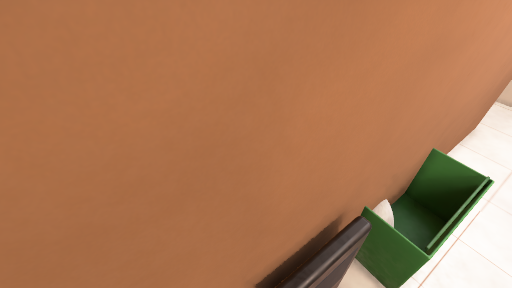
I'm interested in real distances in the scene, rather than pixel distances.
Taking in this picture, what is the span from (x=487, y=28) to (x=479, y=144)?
160.5cm

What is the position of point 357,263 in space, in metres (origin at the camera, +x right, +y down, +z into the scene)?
(0.540, 0.636, 1.356)

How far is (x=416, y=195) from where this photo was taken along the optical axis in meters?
1.587

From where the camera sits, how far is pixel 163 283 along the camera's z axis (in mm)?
446

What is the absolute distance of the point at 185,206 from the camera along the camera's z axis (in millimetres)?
366

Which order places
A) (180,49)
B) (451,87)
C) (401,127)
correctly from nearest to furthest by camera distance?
(180,49), (401,127), (451,87)

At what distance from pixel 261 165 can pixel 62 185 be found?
0.882 feet

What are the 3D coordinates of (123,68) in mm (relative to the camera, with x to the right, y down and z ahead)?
(-112, -64, 215)

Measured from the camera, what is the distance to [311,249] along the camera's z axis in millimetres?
966

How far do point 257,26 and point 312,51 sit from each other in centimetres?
10.7

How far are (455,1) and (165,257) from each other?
2.467ft

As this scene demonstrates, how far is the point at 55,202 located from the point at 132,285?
0.221 meters

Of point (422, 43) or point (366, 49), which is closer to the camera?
point (366, 49)

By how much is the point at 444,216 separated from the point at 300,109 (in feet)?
5.163

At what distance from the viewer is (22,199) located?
0.223 m

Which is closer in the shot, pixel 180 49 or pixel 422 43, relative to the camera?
pixel 180 49

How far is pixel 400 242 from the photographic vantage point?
3.422ft

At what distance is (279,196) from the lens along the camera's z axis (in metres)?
0.538

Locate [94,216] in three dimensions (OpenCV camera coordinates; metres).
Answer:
(-0.177, 0.079, 0.279)

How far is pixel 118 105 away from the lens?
0.229 meters

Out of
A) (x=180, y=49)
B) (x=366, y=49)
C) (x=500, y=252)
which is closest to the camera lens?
(x=180, y=49)

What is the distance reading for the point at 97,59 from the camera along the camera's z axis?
0.654 feet

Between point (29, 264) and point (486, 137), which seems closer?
point (29, 264)
